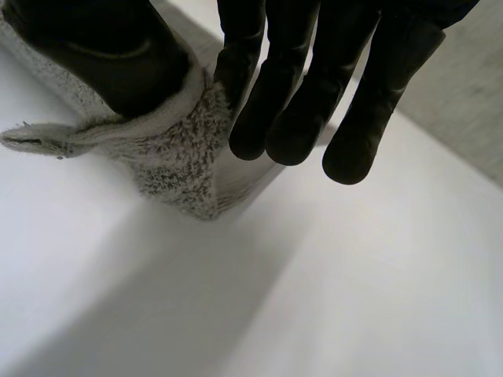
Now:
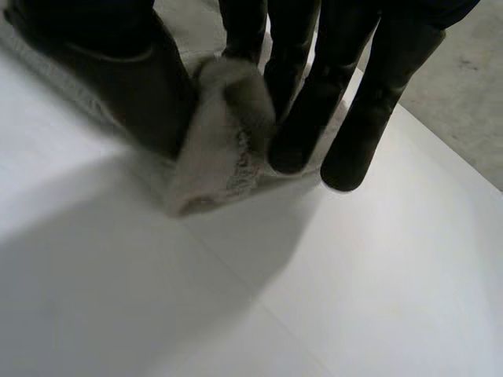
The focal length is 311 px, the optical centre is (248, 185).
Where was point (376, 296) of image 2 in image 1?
[403, 333]
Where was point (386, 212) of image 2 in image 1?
[409, 257]
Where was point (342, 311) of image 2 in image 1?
[378, 348]
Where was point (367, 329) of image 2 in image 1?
[398, 361]
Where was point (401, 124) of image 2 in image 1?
[420, 152]
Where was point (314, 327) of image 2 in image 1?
[359, 364]
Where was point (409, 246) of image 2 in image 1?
[429, 284]
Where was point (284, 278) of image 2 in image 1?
[334, 328]
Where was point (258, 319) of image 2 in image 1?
[320, 362]
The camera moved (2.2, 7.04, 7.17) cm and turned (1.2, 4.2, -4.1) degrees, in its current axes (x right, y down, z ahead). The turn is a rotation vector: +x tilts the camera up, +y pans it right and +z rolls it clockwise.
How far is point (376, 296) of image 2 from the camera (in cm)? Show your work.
In image 1: (403, 333)
Lens distortion: small
Corrected for the turn = (403, 333) rotated by (-1.2, -4.2, 4.1) degrees = (366, 346)
Shift in y = 346 - 296 = 50 px
Pixels from centre = 346 - 185 = 161 px
Depth = (focal length · move down - pixels from centre · move ahead) / shift = (311 · 7.04 - 161 · 7.17) / 50 = (2189.44 - 1154.37) / 50 = 1035.07 / 50 = 20.7 cm
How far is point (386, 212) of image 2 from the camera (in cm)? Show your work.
In image 1: (409, 257)
Lens distortion: small
Corrected for the turn = (409, 257) rotated by (-1.2, -4.2, 4.1) degrees = (376, 272)
Shift in y = 272 - 212 = 60 px
Pixels from centre = 272 - 185 = 87 px
Depth = (focal length · move down - pixels from centre · move ahead) / shift = (311 · 7.04 - 87 · 7.17) / 60 = (2189.44 - 623.79) / 60 = 1565.65 / 60 = 26.1 cm
